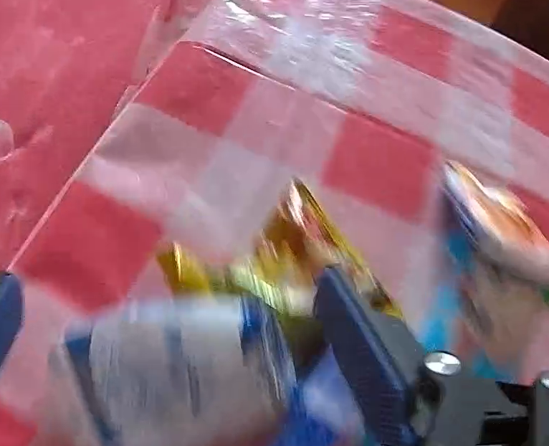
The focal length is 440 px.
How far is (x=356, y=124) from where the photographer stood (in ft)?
0.788

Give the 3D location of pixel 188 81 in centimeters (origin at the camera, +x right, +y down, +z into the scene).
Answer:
(-4.7, -8.0, 23.6)

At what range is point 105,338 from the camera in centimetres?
14.1

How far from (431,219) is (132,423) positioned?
0.170 meters

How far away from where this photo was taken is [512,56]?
291 mm

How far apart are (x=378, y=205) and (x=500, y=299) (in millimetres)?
81

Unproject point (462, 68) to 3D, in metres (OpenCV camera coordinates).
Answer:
(0.137, -0.099, 0.275)

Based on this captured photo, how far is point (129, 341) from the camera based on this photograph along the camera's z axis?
0.455ft

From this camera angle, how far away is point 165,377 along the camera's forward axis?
135mm

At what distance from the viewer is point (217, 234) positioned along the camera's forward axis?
7.99 inches

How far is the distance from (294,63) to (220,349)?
18.3cm

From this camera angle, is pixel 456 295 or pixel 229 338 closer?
pixel 229 338

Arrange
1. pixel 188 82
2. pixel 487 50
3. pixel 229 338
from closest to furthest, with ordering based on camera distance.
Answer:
pixel 229 338 → pixel 188 82 → pixel 487 50

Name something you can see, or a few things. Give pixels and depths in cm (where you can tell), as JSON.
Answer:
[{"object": "yellow-green wrapper", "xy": [289, 257]}, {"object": "blurred white-and-blue packet", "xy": [182, 378], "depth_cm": 13.4}, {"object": "blue-orange packet", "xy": [497, 257], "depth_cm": 17.1}]

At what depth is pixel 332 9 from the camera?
0.917 feet

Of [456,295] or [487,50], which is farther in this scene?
[487,50]

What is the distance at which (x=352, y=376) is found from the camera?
9.2 centimetres

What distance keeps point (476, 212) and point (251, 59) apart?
0.155 m
